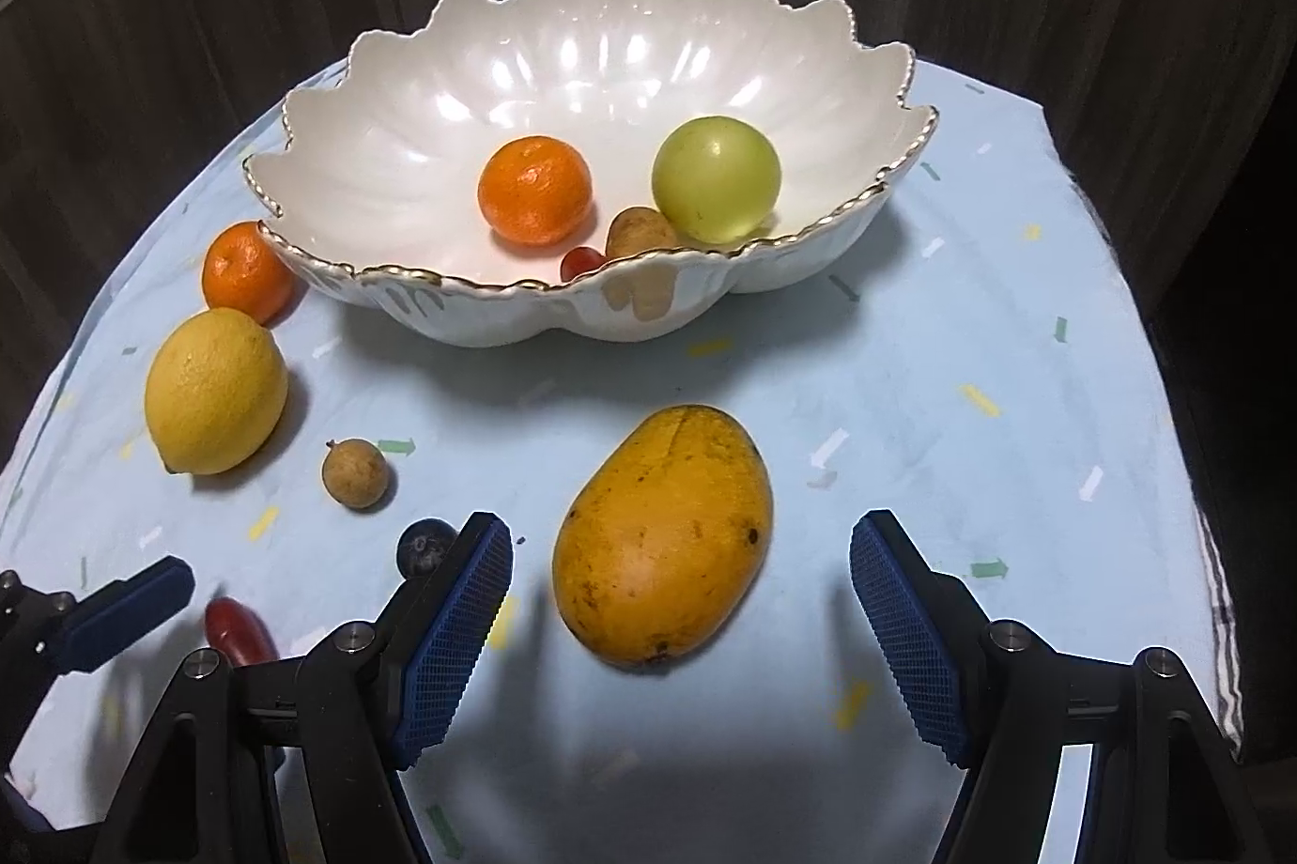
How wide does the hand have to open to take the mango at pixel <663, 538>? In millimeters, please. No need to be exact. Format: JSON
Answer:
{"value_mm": 47}
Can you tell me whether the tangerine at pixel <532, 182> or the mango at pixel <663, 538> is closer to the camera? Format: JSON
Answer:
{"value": "mango"}
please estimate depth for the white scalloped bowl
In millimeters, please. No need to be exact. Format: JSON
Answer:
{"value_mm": 240}
